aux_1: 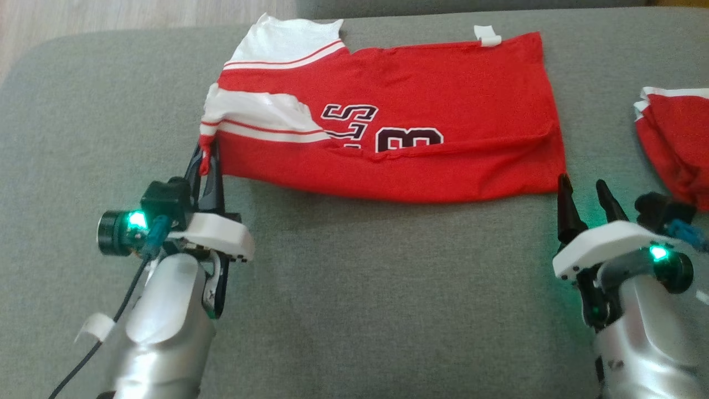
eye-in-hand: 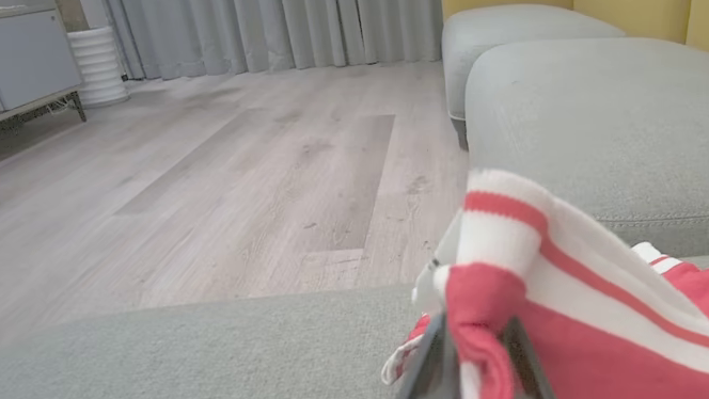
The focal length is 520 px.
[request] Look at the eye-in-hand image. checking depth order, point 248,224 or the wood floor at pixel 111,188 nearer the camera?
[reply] point 248,224
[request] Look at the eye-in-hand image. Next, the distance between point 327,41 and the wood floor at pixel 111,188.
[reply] about 2.06 m
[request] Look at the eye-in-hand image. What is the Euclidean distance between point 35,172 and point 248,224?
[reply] about 1.09 m
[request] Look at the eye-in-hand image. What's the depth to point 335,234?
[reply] about 1.28 m
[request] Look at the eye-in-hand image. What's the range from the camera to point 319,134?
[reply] about 2.13 m
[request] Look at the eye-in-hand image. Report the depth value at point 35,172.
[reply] about 2.11 m
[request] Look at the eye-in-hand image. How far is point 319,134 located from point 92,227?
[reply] about 0.87 m
